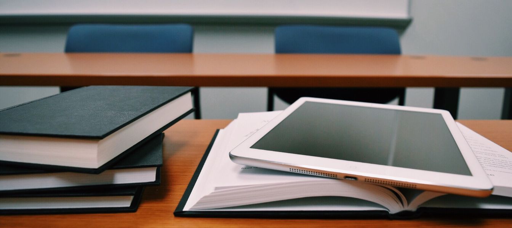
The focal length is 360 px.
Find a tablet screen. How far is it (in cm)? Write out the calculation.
Position in the image: (367, 136)
Edge pixels: (274, 127), (458, 149)
Apparent size = √((458 − 274)² + (149 − 127)²) = 185 px
True size ≈ 11.3 cm
Depth = focal length × true size / apparent size = 360 × 11.3 / 185 = 22.0 cm
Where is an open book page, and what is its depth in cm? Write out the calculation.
Position in the image: (273, 182)
Edge pixels: (204, 167), (402, 202)
Apparent size = √((402 − 204)² + (202 − 167)²) = 201 px
True size ≈ 10.5 cm
Depth = focal length × true size / apparent size = 360 × 10.5 / 201 = 18.8 cm
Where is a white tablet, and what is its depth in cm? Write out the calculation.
Position in the image: (368, 146)
Edge pixels: (231, 151), (477, 161)
Apparent size = √((477 − 231)² + (161 − 151)²) = 246 px
True size ≈ 13.9 cm
Depth = focal length × true size / apparent size = 360 × 13.9 / 246 = 20.3 cm
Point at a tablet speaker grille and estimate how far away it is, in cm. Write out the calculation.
Position in the image: (391, 183)
Edge pixels: (364, 180), (416, 186)
Apparent size = √((416 − 364)² + (186 − 180)²) = 52 px
True size ≈ 2.5 cm
Depth = focal length × true size / apparent size = 360 × 2.5 / 52 = 17.3 cm
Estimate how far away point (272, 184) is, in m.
0.183
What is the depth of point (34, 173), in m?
0.185
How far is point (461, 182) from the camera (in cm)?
16.7
